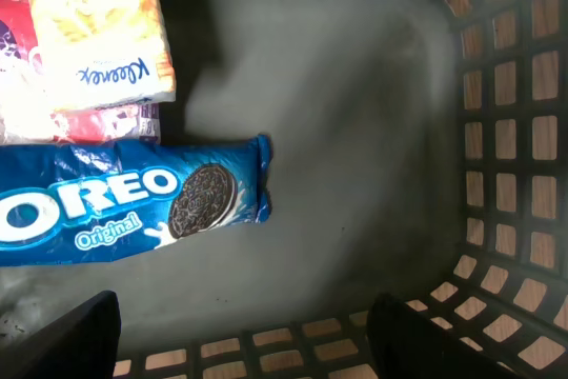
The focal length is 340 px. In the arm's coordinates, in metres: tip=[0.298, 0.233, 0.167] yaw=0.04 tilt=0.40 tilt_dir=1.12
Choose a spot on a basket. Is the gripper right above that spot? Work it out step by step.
Basket: pixel (467, 245)
Where the gripper would land: (205, 229)
Error right in the image ~ 0.201 m
Error up in the image ~ -0.025 m
Image right, in the arm's axes = (cos(yaw), sin(yaw)) = (cos(0.04), sin(0.04)) = (0.999, 0.040)
Image up, in the arm's axes = (-sin(yaw), cos(yaw)) = (-0.040, 0.999)
Move = error right * image right + error up * image up = 0.201 * (0.999, 0.040) + (-0.025) * (-0.040, 0.999) = (0.202, -0.017) m
Goal = tip + move = (0.298, 0.233) + (0.202, -0.017) = (0.500, 0.216) m
Length of the move = sqrt(0.202**2 + (-0.017)**2) = 0.203 m
Lined up (within 0.02 m)? 0.203 >= 0.02, so no
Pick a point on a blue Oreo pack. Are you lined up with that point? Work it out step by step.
Blue Oreo pack: pixel (37, 204)
Where the gripper would land: (205, 229)
Error right in the image ~ -0.077 m
Error up in the image ~ 0.019 m
Image right, in the arm's axes = (cos(yaw), sin(yaw)) = (cos(0.04), sin(0.04)) = (0.999, 0.040)
Image up, in the arm's axes = (-sin(yaw), cos(yaw)) = (-0.040, 0.999)
Move = error right * image right + error up * image up = -0.077 * (0.999, 0.040) + 0.019 * (-0.040, 0.999) = (-0.078, 0.016) m
Goal = tip + move = (0.298, 0.233) + (-0.078, 0.016) = (0.220, 0.249) m
Length of the move = sqrt((-0.078)**2 + 0.016**2) = 0.080 m
Lined up (within 0.02 m)? 0.080 >= 0.02, so no
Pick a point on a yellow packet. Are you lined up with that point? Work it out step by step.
Yellow packet: pixel (100, 36)
Where the gripper would land: (205, 229)
Error right in the image ~ -0.046 m
Error up in the image ~ 0.090 m
Image right, in the arm's axes = (cos(yaw), sin(yaw)) = (cos(0.04), sin(0.04)) = (0.999, 0.040)
Image up, in the arm's axes = (-sin(yaw), cos(yaw)) = (-0.040, 0.999)
Move = error right * image right + error up * image up = -0.046 * (0.999, 0.040) + 0.090 * (-0.040, 0.999) = (-0.050, 0.088) m
Goal = tip + move = (0.298, 0.233) + (-0.050, 0.088) = (0.248, 0.321) m
Length of the move = sqrt((-0.050)**2 + 0.088**2) = 0.101 m
Lined up (within 0.02 m)? 0.101 >= 0.02, so no
